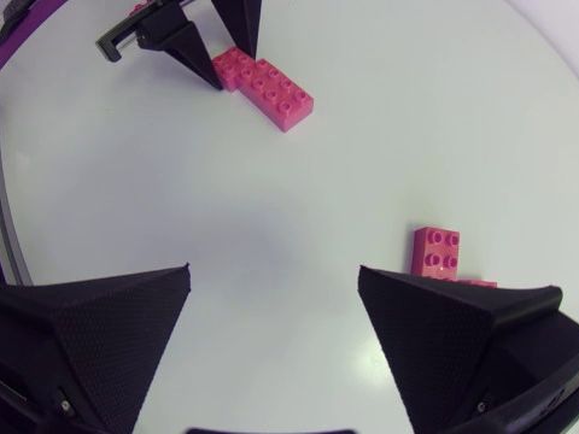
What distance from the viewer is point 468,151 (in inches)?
8.32

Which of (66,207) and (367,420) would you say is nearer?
(367,420)

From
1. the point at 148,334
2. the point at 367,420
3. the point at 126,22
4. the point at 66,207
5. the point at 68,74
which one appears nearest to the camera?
the point at 148,334

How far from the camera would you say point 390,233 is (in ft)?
0.646

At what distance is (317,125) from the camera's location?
0.214m

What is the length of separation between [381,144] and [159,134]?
0.189 meters

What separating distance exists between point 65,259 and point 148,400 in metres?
0.146

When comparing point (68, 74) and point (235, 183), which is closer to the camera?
point (235, 183)

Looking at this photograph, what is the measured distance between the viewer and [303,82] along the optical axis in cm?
22.2

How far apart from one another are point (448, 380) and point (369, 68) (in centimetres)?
25.5

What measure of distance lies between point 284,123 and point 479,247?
0.194 meters

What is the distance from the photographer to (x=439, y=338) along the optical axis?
2.39 inches

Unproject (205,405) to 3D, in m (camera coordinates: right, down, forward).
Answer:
(-0.063, 0.148, 0.170)

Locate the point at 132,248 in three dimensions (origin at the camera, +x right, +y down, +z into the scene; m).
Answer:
(-0.125, 0.027, 0.193)

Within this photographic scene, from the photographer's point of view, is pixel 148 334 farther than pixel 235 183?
No

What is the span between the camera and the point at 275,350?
7.10 inches

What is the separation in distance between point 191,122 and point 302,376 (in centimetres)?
22.2

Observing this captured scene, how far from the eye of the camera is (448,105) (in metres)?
0.221

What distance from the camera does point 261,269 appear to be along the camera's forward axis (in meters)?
0.192

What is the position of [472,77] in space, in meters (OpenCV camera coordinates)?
(0.209, -0.153, 0.230)

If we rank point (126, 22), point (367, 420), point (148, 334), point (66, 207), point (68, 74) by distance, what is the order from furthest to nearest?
point (68, 74) → point (66, 207) → point (367, 420) → point (126, 22) → point (148, 334)

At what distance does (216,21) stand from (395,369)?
33.7 centimetres

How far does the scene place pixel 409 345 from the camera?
75 millimetres
